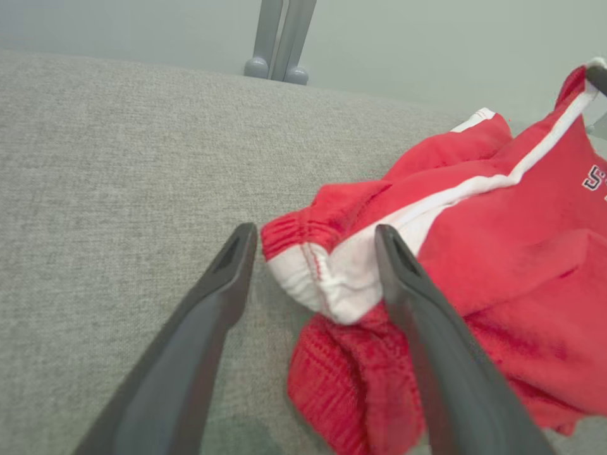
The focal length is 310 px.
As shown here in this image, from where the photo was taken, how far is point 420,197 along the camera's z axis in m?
0.121

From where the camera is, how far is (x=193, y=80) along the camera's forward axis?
0.659 ft

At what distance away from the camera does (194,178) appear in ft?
0.474

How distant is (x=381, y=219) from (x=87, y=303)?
10.5 cm

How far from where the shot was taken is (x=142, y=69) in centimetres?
19.1

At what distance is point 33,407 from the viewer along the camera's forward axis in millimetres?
82

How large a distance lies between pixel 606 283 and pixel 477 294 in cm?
6.5

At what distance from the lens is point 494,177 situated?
0.135 metres

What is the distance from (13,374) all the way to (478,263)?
0.146 meters

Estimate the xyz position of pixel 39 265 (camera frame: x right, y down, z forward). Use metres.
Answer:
(-0.090, 0.013, 0.103)

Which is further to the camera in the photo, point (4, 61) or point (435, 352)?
point (4, 61)

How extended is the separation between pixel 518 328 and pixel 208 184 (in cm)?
13.2

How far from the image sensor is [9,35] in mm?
380

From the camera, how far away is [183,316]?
0.068 metres

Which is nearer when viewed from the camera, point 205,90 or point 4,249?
point 4,249

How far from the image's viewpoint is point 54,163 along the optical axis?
0.128m

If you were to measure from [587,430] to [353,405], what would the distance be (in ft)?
0.393

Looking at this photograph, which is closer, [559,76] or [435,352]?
[435,352]

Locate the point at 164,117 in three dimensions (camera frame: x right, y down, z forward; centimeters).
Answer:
(-7.6, -6.1, 16.6)

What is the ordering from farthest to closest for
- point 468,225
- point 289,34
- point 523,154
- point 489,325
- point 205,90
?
point 289,34 > point 205,90 > point 523,154 > point 468,225 > point 489,325

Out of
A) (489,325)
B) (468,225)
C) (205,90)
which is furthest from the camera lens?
(205,90)

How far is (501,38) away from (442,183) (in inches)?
24.16

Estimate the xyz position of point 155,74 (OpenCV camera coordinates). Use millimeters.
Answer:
(-94, -97, 191)
